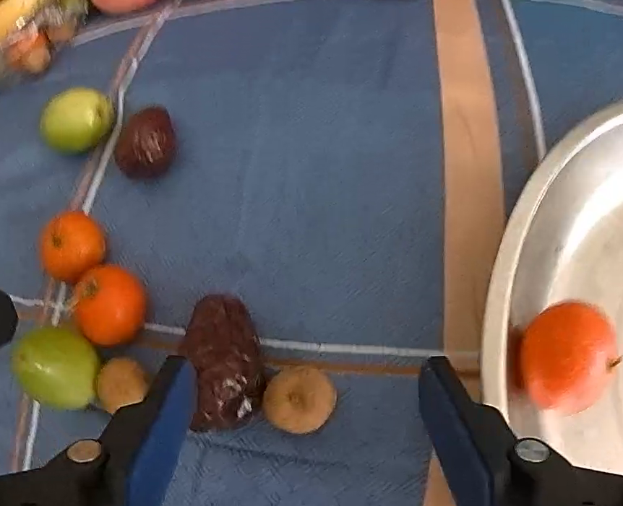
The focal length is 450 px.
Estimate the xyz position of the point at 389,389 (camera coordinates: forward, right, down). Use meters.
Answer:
(0.157, 0.029, 0.051)

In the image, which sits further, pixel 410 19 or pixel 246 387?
pixel 410 19

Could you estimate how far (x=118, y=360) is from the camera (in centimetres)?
17.0

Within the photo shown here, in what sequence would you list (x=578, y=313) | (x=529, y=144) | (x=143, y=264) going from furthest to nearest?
(x=143, y=264) → (x=529, y=144) → (x=578, y=313)

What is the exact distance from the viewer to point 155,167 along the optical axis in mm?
207

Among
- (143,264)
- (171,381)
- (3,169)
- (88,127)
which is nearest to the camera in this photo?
(171,381)

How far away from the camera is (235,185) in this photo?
20.4 cm

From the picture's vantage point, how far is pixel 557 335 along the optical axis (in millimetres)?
124

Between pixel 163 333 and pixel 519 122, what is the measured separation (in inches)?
7.28

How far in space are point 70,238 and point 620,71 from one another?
294 mm

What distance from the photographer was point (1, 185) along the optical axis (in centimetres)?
25.3

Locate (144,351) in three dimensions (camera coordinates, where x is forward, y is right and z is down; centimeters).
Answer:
(18.4, -7.4, 4.4)

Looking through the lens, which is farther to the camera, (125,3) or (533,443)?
(125,3)

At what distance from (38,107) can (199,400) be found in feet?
0.873

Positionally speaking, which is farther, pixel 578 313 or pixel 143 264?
pixel 143 264

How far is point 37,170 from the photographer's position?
0.812 feet

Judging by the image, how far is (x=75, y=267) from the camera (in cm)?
18.9

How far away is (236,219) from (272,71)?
0.089 meters

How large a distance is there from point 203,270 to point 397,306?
0.279ft

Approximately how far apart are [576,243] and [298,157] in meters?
0.128

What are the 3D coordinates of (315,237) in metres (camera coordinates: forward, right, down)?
(0.186, 0.002, -0.007)

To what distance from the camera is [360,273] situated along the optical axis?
17.6cm

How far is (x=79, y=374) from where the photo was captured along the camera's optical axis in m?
0.158
